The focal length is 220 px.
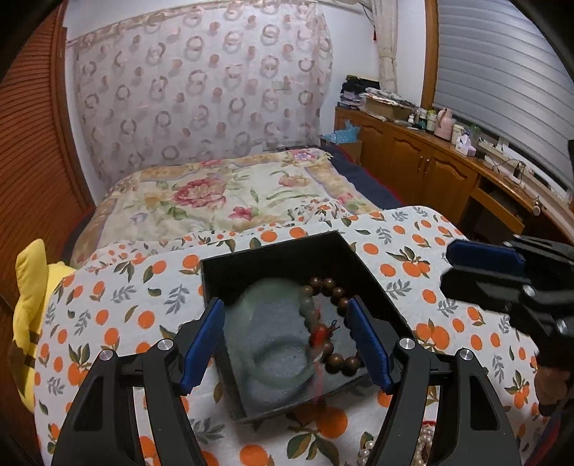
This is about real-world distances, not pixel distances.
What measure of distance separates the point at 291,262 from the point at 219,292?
0.071 metres

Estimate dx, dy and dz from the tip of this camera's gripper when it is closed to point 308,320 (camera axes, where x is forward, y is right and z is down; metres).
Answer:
(0.056, 0.019, 0.033)

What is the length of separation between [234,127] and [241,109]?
0.173 m

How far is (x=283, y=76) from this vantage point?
5.015 ft

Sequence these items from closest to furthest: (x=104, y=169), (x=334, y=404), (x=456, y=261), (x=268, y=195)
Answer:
(x=456, y=261) < (x=334, y=404) < (x=268, y=195) < (x=104, y=169)

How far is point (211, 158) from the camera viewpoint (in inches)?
72.33

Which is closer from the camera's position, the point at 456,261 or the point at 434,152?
the point at 456,261

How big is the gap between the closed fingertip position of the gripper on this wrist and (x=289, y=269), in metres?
0.076

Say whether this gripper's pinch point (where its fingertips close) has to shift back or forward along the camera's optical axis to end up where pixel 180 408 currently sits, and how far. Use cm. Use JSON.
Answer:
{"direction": "back", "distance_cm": 8.3}

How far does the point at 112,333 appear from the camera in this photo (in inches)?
6.50

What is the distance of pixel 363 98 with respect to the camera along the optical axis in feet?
5.091

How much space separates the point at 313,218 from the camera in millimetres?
668

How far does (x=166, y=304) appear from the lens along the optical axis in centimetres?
20.2

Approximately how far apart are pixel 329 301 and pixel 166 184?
1.115 m

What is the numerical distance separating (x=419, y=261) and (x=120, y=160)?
2.196 m

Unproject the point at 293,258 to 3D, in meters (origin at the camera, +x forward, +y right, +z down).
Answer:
(0.202, 0.006, 0.014)

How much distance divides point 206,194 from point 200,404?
919 mm

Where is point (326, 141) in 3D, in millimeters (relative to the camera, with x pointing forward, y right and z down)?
(1785, 353, -904)

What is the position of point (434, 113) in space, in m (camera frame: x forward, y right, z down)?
(1.246, 1.192, -1.056)

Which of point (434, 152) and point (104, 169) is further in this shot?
point (104, 169)

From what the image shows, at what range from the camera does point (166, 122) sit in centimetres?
145.4

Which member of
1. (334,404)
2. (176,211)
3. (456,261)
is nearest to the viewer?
(456,261)

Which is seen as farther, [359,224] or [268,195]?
[268,195]

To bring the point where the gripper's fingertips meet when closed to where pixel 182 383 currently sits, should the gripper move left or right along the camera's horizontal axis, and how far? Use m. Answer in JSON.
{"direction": "left", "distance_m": 0.037}

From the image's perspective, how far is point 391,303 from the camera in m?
0.146

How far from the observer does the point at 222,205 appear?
858 millimetres

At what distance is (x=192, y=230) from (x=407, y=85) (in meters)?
2.095
